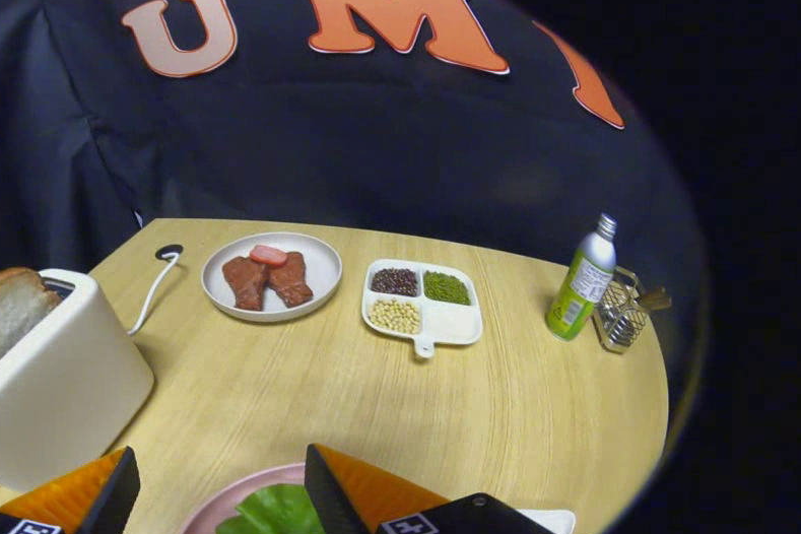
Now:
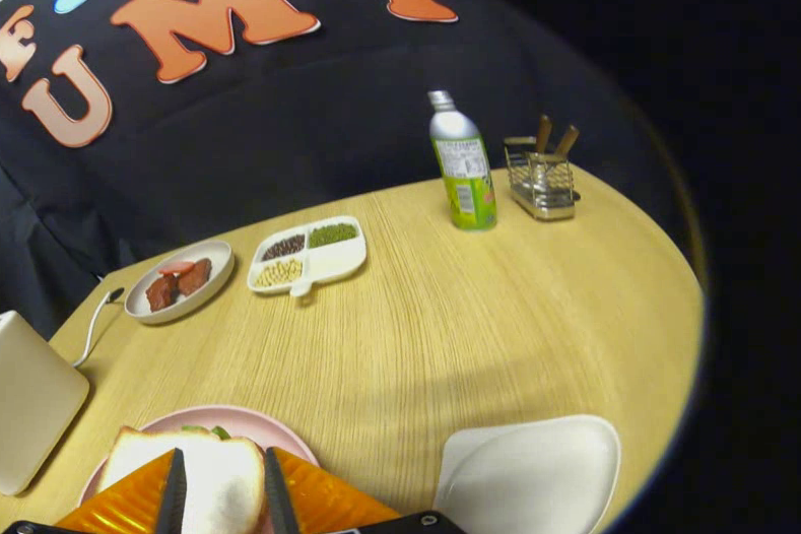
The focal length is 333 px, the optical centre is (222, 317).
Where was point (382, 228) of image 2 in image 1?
[487, 298]
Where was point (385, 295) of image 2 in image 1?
[488, 377]
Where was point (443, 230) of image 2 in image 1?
[536, 324]
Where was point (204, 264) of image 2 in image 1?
[297, 260]
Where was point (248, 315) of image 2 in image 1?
[357, 350]
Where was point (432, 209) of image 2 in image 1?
[531, 295]
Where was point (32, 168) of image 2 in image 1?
[105, 83]
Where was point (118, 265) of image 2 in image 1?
[163, 208]
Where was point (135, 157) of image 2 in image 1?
[238, 109]
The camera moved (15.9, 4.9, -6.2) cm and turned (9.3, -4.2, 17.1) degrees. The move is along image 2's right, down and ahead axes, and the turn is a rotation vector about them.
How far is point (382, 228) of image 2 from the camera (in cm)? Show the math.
Same point in image 1: (487, 298)
Lens distortion: too large to triangulate
Estimated depth ~ 40.2 cm
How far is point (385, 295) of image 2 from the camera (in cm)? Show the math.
Same point in image 1: (488, 377)
Lens distortion: too large to triangulate
Estimated depth ~ 30.0 cm
